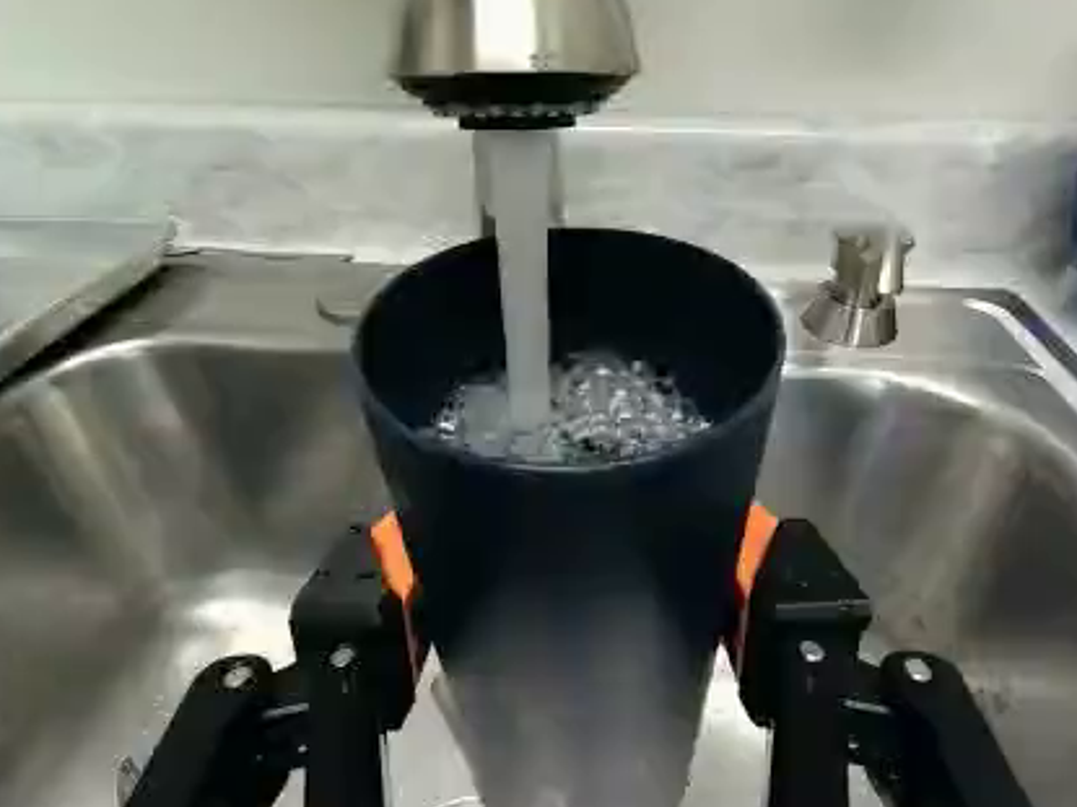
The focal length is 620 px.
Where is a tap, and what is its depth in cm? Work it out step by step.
Position in the image: (849, 310)
Endpoints: (846, 343), (867, 226)
Span in the image = √((867 - 846)² + (343 - 226)²) = 119 px
True span ≈ 6.4 cm
Distance = focal length · true span / span in the image = 620 · 6.4 / 119 = 33.3 cm
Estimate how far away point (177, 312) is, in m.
0.378
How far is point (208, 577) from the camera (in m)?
0.417
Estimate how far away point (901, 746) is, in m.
0.110
